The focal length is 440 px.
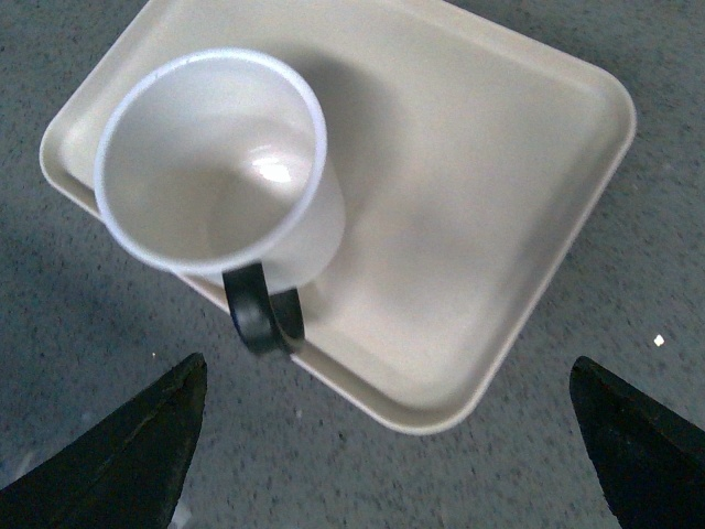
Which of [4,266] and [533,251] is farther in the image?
[4,266]

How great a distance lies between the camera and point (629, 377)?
0.679 feet

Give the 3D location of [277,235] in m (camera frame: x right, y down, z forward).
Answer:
(-0.027, -0.012, 0.154)

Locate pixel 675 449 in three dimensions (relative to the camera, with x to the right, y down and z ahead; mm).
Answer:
(53, 29, 71)

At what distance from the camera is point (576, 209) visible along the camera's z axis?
0.228 meters

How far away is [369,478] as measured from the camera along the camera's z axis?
21.1cm

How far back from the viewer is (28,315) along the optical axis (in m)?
0.257

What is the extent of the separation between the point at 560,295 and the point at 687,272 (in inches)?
2.49

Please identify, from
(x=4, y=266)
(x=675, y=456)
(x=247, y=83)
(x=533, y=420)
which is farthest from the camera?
(x=4, y=266)

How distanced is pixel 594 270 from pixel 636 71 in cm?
12.1

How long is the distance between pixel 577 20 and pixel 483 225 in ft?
0.466

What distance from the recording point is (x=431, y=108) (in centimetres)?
25.4

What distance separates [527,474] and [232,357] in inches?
6.15

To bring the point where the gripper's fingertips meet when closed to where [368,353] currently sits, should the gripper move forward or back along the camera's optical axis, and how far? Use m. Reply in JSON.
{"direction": "forward", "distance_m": 0.124}

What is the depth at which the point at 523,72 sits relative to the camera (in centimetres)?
25.3

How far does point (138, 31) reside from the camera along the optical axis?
0.291 metres

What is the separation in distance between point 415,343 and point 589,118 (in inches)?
6.23

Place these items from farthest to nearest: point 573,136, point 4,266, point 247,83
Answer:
1. point 4,266
2. point 573,136
3. point 247,83

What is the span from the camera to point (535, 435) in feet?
0.675

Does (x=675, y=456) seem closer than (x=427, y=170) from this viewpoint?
Yes

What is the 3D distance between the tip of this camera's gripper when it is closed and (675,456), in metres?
0.054

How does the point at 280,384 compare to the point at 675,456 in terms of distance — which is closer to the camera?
the point at 675,456

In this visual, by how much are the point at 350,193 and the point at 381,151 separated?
3.1 cm

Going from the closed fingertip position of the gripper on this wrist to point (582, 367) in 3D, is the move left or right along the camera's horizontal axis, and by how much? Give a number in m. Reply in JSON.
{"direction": "right", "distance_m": 0.043}

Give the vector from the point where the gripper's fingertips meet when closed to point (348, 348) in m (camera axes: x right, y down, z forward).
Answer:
(-0.010, 0.018, 0.125)

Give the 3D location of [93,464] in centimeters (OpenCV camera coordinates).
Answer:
(-3.9, 2.9, 6.5)

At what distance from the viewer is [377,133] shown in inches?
10.00
